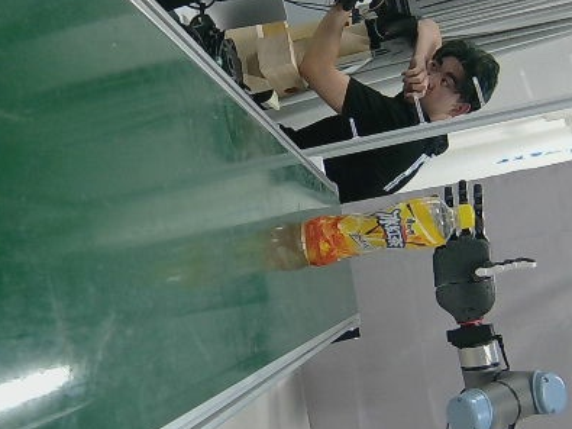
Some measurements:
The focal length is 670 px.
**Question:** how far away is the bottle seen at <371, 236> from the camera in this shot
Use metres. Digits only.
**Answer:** 0.970

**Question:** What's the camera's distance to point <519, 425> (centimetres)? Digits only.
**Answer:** 157.5

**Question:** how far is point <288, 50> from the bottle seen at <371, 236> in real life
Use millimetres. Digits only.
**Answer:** 1055

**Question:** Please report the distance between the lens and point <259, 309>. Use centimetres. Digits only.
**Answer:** 59.6

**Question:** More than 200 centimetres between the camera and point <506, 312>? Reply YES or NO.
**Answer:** NO.

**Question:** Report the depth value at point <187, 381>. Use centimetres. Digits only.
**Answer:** 38.7

